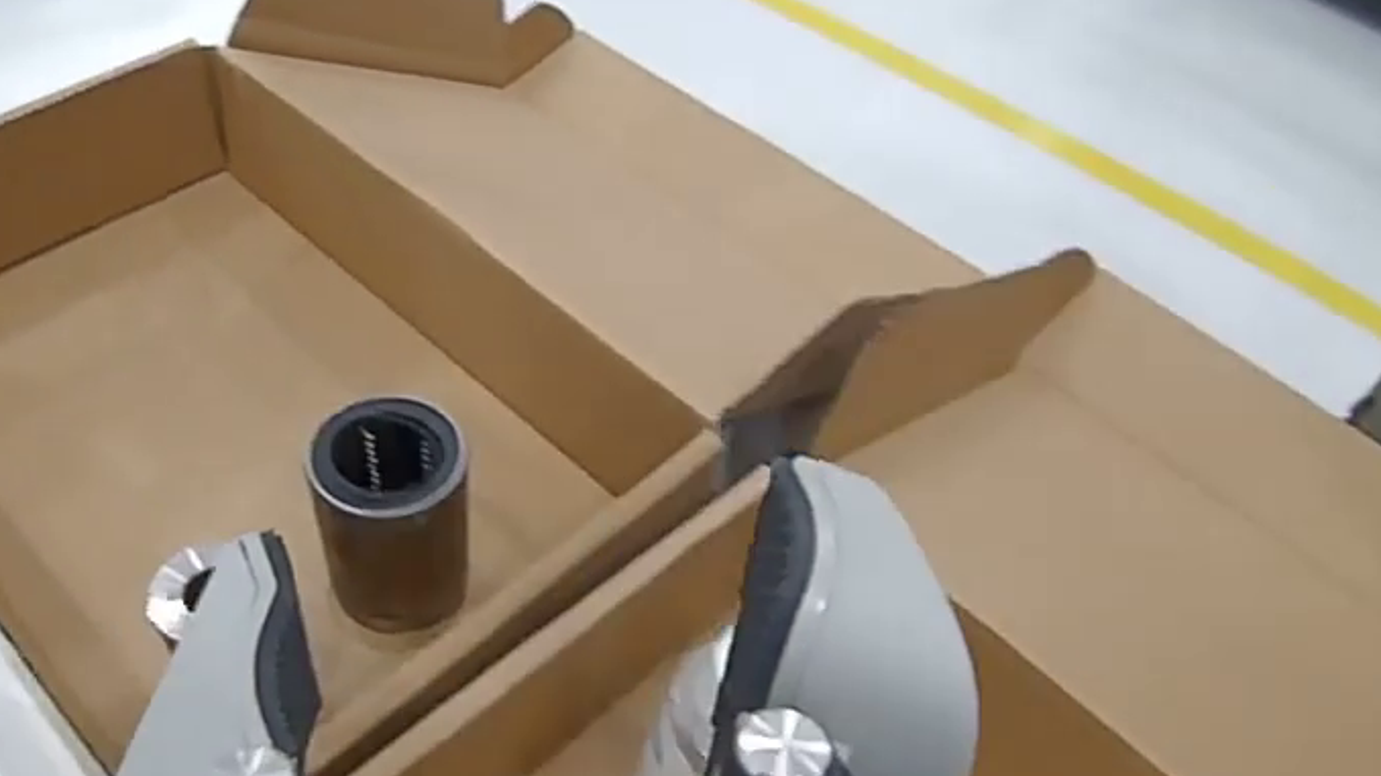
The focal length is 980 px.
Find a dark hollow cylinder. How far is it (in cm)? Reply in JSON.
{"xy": [388, 512], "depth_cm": 30.0}
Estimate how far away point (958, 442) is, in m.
0.370
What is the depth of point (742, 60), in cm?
178.6
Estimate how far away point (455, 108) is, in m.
0.514
